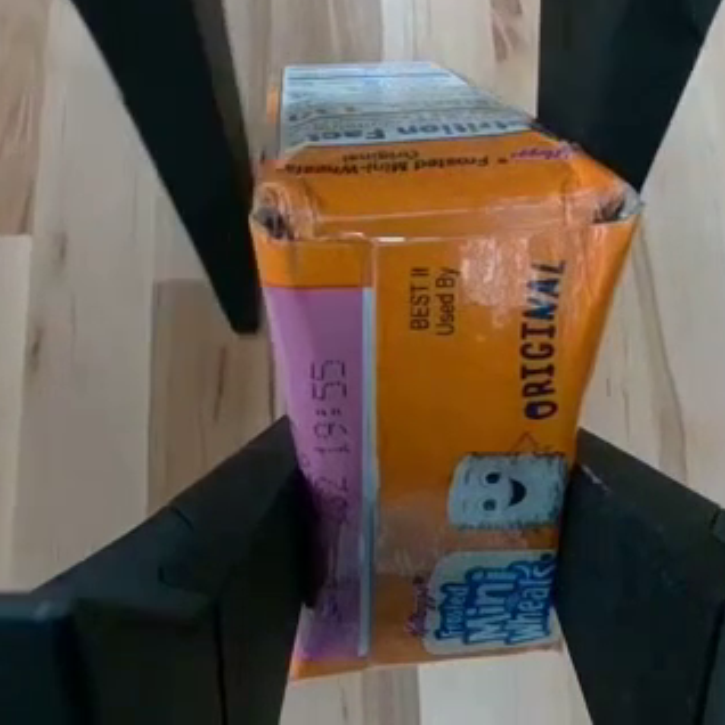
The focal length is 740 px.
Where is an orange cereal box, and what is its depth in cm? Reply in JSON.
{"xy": [445, 224], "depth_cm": 7.7}
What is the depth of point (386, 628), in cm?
9.6
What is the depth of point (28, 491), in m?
0.247
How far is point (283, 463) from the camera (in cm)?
8.7
